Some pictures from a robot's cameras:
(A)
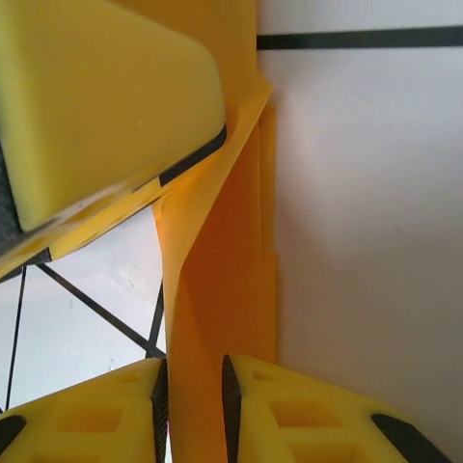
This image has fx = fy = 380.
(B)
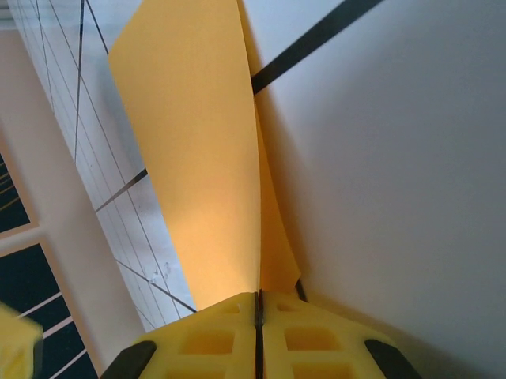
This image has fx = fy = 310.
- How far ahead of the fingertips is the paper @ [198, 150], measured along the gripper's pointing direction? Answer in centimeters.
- 3.8cm
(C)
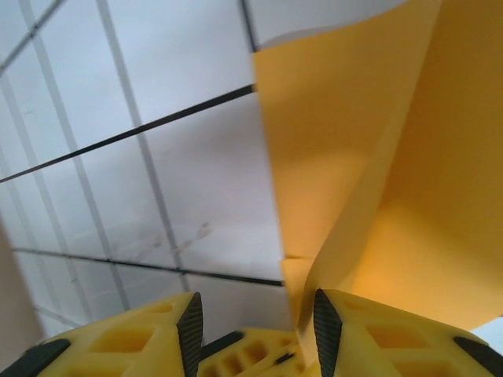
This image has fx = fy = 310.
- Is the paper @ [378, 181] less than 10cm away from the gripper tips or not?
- yes
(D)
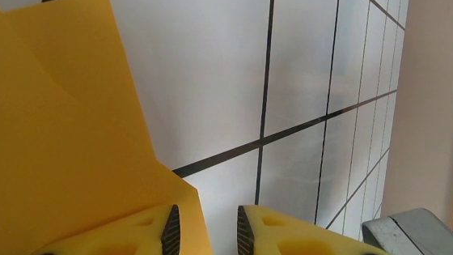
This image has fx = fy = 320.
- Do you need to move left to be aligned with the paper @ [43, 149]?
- yes
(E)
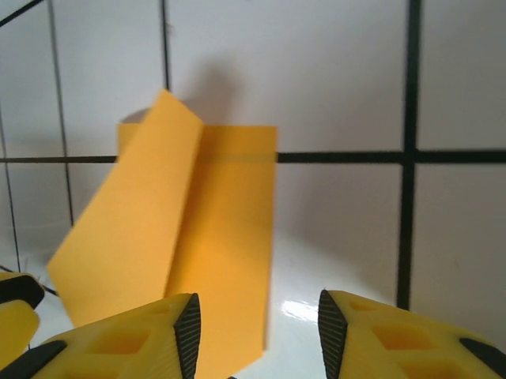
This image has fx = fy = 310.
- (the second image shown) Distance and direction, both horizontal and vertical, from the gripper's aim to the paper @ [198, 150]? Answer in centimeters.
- left 2.1cm, up 3.6cm
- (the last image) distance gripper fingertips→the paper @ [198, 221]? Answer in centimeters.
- 5.8cm
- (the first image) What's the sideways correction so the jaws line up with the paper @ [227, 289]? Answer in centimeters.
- right 0.8cm
